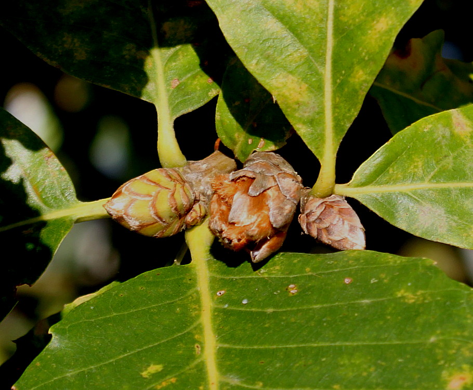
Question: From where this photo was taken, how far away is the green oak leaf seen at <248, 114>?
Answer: Approx. 9.2 cm

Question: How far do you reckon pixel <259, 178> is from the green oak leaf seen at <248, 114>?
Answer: Approx. 1.1 cm

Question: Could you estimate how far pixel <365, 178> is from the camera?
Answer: Approx. 8.6 cm

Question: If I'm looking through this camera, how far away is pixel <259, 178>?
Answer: Approx. 8.4 cm

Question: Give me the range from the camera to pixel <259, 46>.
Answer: Approx. 8.4 cm

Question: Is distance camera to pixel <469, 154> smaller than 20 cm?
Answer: Yes

